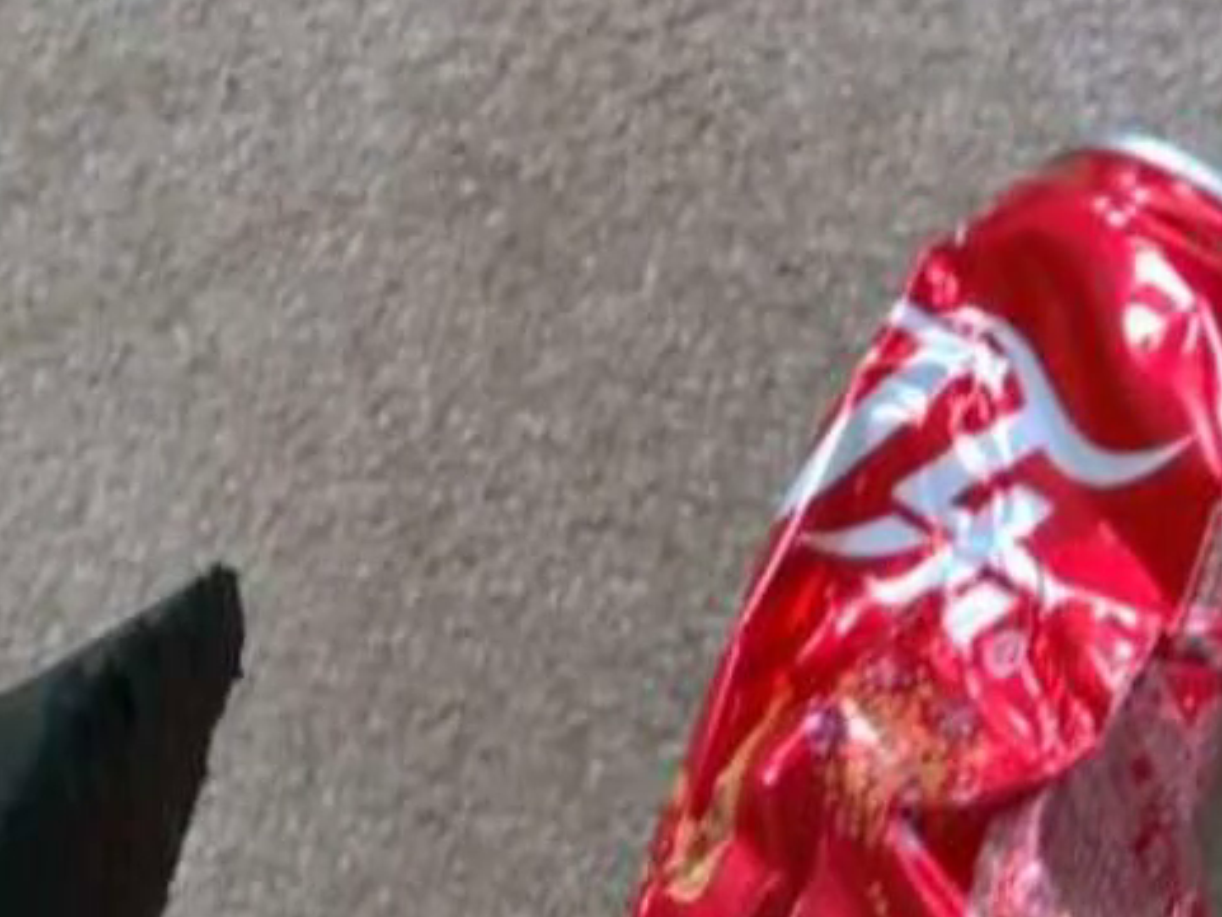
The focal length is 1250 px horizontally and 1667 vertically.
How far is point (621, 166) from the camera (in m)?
0.224
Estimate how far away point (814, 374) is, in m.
0.209
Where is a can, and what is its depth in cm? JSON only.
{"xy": [953, 798], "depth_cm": 14.8}
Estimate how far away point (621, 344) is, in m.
0.214
